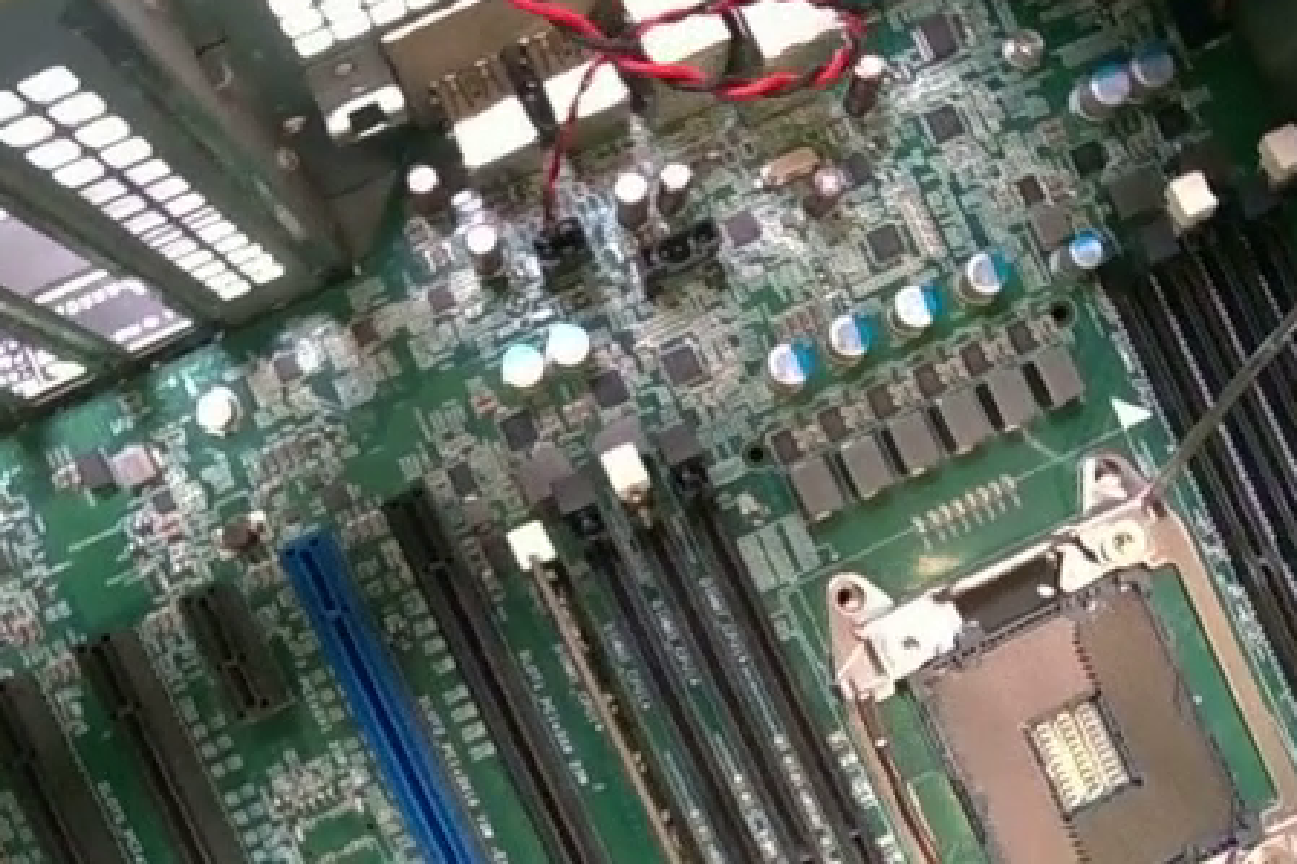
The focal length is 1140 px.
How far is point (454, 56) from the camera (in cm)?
19.5
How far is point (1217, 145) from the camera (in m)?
0.222
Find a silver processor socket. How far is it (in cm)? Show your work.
Location: (1081, 752)
Opposite edges: (912, 844), (1257, 682)
Span in the image = √((1257 - 912)² + (844 - 682)²) = 381 px
Real span ≈ 7.6 cm
Distance from the camera = focal length × real span / span in the image = 1140 × 7.6 / 381 = 22.7 cm
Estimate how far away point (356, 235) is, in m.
0.214
